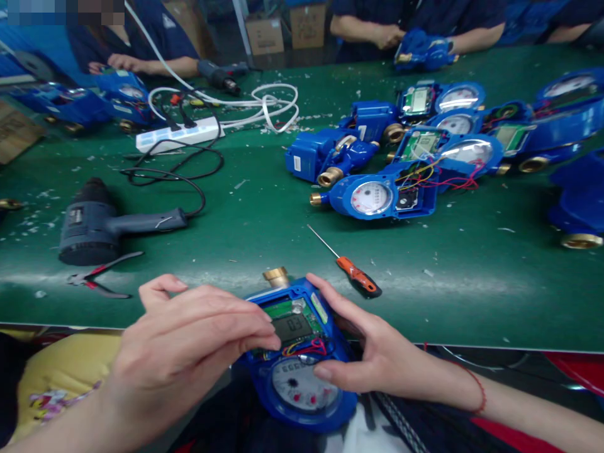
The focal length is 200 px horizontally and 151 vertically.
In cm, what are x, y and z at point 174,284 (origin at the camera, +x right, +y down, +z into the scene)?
(-9.3, 5.7, 14.0)

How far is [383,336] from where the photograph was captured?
0.556 feet

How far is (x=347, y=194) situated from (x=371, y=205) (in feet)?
0.158

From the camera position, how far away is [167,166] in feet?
1.598

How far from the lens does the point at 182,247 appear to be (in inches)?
13.85

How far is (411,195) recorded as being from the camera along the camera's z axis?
32.6cm

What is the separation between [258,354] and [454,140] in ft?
1.498

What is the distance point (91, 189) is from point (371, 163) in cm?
58.5

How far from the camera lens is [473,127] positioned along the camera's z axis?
0.383m

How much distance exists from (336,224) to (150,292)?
0.292 meters

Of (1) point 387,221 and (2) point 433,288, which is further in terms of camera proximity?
(1) point 387,221

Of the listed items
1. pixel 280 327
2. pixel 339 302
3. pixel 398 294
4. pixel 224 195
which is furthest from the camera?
pixel 224 195

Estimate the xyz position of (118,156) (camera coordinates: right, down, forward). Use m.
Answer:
(-0.511, -0.259, 0.532)

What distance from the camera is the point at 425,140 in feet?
1.122

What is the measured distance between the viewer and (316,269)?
316mm

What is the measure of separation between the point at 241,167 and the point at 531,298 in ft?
1.905

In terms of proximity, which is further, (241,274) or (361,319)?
(241,274)

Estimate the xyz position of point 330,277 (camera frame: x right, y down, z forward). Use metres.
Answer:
(0.043, 0.105, 0.309)

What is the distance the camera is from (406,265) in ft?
1.030

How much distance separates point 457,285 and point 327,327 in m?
0.237

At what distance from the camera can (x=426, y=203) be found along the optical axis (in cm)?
32.4

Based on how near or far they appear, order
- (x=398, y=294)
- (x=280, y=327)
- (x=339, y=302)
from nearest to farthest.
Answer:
(x=280, y=327), (x=339, y=302), (x=398, y=294)
